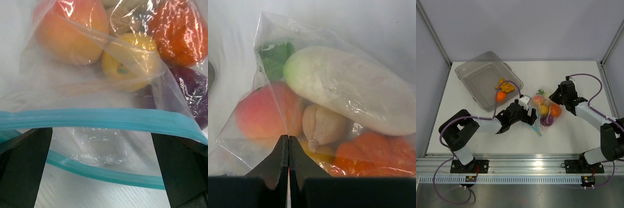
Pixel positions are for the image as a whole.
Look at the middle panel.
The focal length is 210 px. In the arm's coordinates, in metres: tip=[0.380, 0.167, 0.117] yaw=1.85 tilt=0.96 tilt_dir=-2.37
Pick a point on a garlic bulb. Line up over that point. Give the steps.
Garlic bulb: pixel (324, 124)
Spot straight below the gripper: (319, 131)
Error right in the image ≈ 0.003 m
Error up in the image ≈ 0.006 m
Image right, in the arm's axes = (cos(yaw), sin(yaw)) = (cos(1.85), sin(1.85)) = (-0.276, 0.961)
Image up, in the arm's axes = (-sin(yaw), cos(yaw)) = (-0.961, -0.276)
Move = error right · image right + error up · image up = 0.003 · (-0.276, 0.961) + 0.006 · (-0.961, -0.276) = (-0.007, 0.001) m
Goal = tip + move = (0.380, 0.167) + (-0.007, 0.001) = (0.373, 0.168) m
Length of the move = √((-0.007)² + 0.001²) = 0.007 m
Lined up before the move (within 0.02 m)? 0.007 < 0.02, so yes
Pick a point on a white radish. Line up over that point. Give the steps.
White radish: pixel (353, 89)
Spot straight below the gripper: (319, 131)
Error right in the image ≈ 0.028 m
Error up in the image ≈ 0.038 m
Image right, in the arm's axes = (cos(yaw), sin(yaw)) = (cos(1.85), sin(1.85)) = (-0.276, 0.961)
Image up, in the arm's axes = (-sin(yaw), cos(yaw)) = (-0.961, -0.276)
Move = error right · image right + error up · image up = 0.028 · (-0.276, 0.961) + 0.038 · (-0.961, -0.276) = (-0.044, 0.016) m
Goal = tip + move = (0.380, 0.167) + (-0.044, 0.016) = (0.336, 0.183) m
Length of the move = √((-0.044)² + 0.016²) = 0.047 m
Lined up before the move (within 0.02 m)? 0.047 ≥ 0.02, so no
